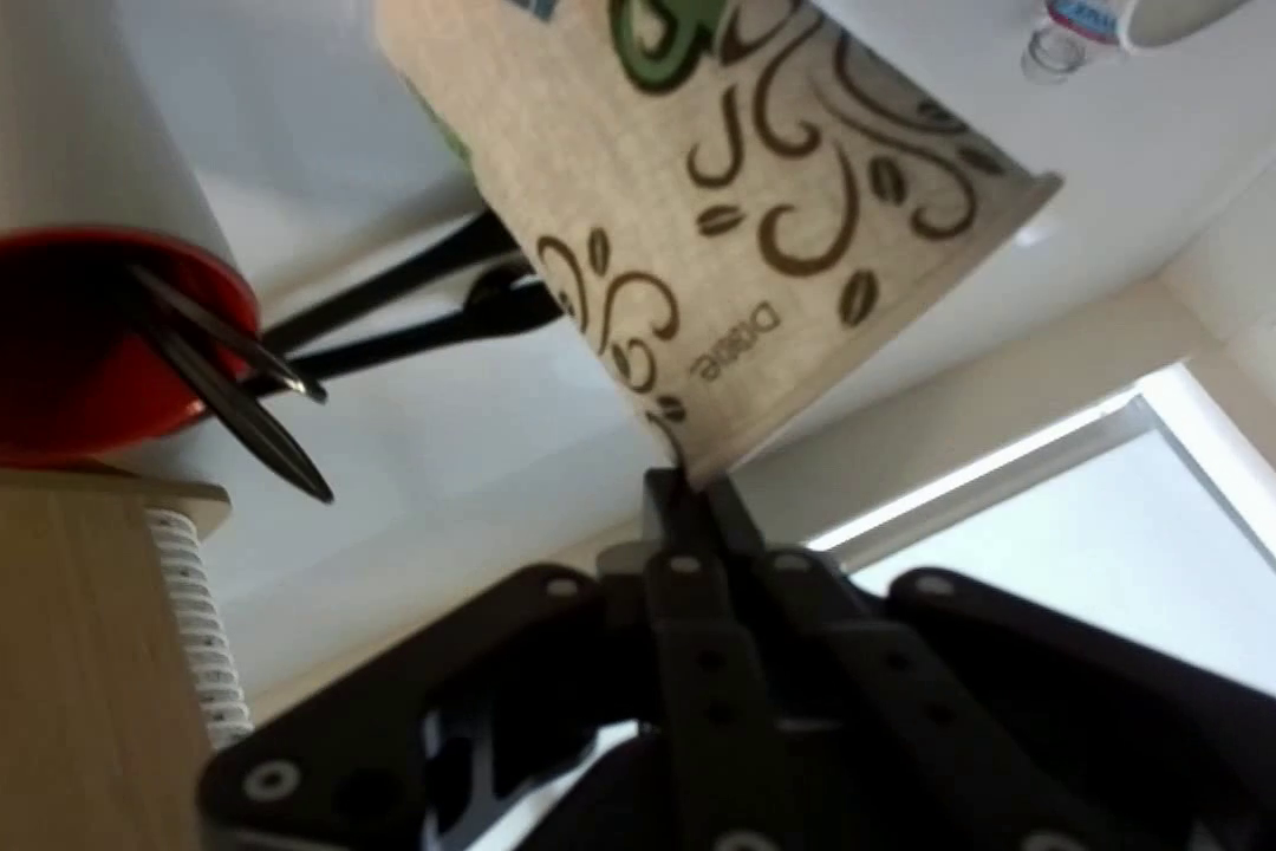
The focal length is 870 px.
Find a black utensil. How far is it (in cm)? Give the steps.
Position in the image: (175, 340)
Opposite edges: (122, 282), (330, 503)
Size in pixels = √((330 − 122)² + (503 − 282)²) = 303 px
True size ≈ 8.0 cm
Distance = focal length × true size ÷ size in pixels = 870 × 8.0 ÷ 303 = 23.0 cm
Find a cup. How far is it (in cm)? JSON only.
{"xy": [24, 187], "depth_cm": 17.5}
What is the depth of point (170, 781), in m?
0.358
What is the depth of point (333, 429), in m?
0.524
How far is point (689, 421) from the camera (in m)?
0.146
